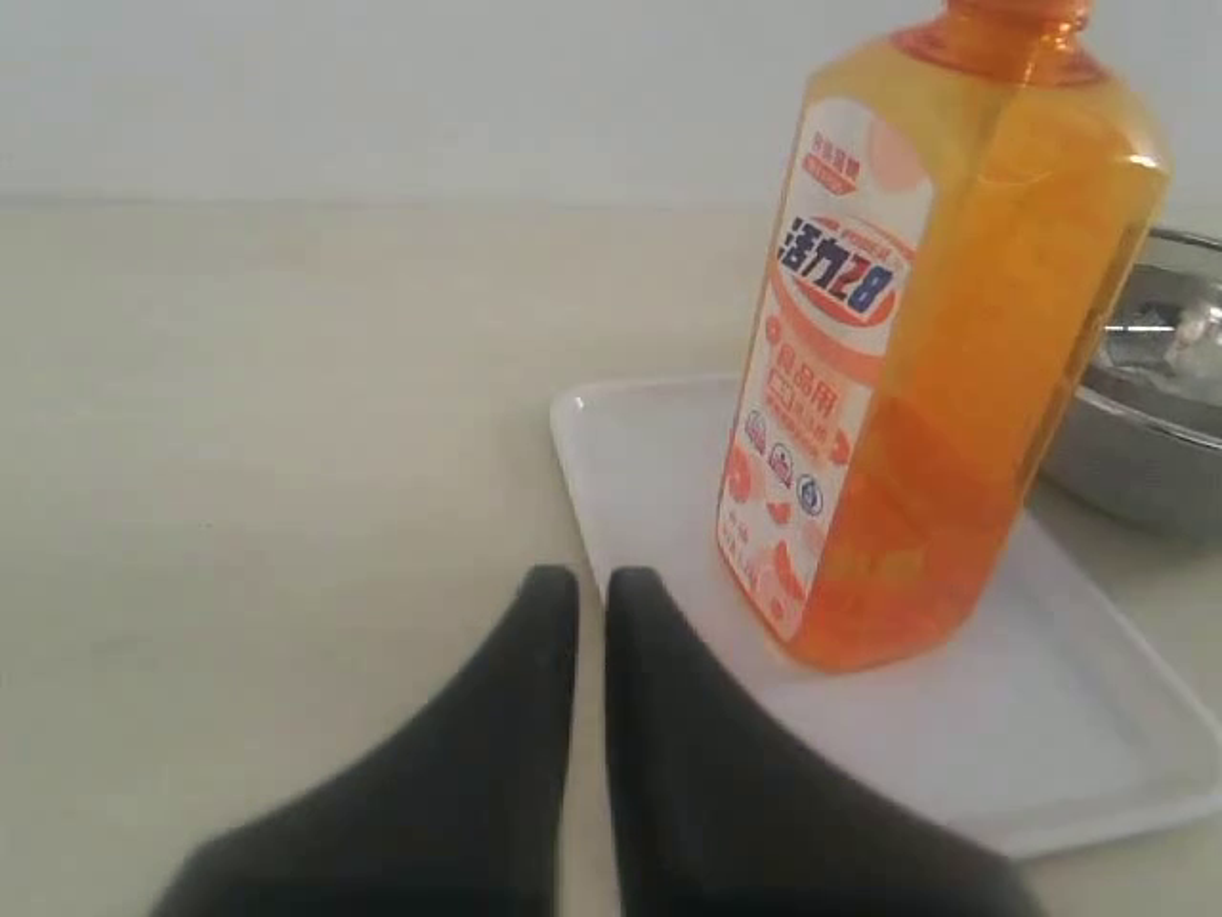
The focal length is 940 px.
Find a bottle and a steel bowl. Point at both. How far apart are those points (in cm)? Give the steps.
Bottle: pixel (978, 180), depth ≈ 23.6 cm
Steel bowl: pixel (1135, 449), depth ≈ 34.7 cm
Offset in the image plane ≈ 12.3 cm
Depth offset = 34.7 - 23.6 = 11.1 cm
Total distance = √(offset in the image plane² + depth offset²) = √(12.3² + 11.1²) = 16.6 cm
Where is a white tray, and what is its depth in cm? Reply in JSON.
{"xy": [1045, 734], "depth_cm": 30.4}
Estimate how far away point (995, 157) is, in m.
0.236
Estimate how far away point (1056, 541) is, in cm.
38.6
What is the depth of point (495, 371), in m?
0.465
